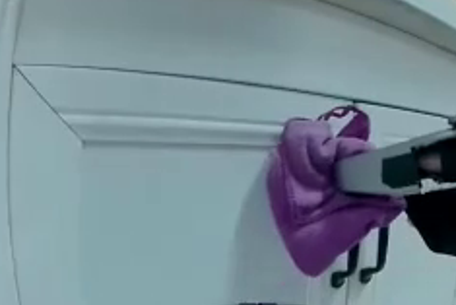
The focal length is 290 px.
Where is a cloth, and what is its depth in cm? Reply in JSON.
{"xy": [321, 222], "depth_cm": 21.1}
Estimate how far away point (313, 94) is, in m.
0.26
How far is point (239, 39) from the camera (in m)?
0.22
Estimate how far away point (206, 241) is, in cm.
22.0
